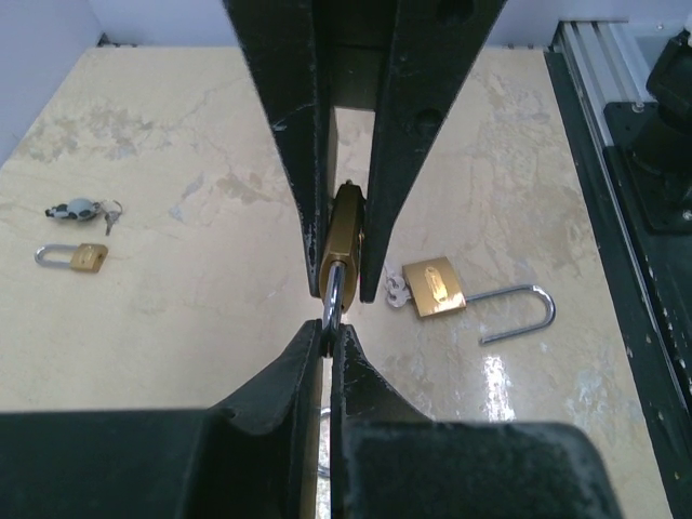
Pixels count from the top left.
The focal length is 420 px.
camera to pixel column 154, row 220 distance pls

Roughly 46.7 centimeters.

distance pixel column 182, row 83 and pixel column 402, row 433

Close to 67.6 centimeters.

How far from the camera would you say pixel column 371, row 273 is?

I'd estimate 15.8 centimeters.

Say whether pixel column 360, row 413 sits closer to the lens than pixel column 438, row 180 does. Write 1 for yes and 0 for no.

1

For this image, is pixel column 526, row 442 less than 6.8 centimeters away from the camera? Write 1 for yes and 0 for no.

1

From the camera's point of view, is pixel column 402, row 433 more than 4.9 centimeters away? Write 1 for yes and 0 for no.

0

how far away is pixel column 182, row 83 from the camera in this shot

The camera is 60.0 centimeters from pixel column 182, row 83.

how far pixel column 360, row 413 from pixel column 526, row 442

Around 4.5 centimeters.

